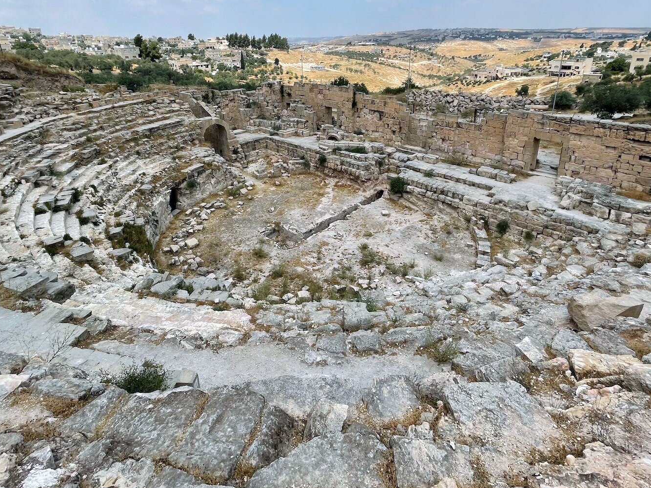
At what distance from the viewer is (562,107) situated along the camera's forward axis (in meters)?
27.2

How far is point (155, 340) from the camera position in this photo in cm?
586

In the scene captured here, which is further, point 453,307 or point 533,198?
point 533,198

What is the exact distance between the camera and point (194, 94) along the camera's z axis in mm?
21560

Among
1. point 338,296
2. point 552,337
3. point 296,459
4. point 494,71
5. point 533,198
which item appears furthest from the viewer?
point 494,71

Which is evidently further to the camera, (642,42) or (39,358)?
(642,42)

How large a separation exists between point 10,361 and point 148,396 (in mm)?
1919

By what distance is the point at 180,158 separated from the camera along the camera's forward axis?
54.5 ft

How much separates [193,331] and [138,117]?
15180 millimetres

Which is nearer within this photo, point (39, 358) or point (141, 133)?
point (39, 358)

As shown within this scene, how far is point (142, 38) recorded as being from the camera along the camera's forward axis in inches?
1903

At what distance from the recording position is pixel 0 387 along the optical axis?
12.4 ft

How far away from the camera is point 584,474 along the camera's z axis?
294cm

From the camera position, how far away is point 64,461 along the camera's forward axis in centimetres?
306

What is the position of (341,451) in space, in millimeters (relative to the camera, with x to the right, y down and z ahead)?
(127, 1770, 3413)

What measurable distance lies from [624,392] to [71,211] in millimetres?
11911

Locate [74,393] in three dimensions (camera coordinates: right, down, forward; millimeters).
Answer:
(-2492, 1481, 3861)

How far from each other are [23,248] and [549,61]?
7908cm

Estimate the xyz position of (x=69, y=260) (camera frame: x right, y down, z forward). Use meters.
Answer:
(-5.30, 0.34, 8.03)

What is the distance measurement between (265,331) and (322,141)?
50.2 ft

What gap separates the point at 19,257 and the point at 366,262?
26.7 feet

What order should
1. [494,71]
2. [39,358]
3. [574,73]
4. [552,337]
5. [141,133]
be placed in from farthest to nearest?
[494,71] > [574,73] > [141,133] > [552,337] > [39,358]

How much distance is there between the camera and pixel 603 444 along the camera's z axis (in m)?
3.28
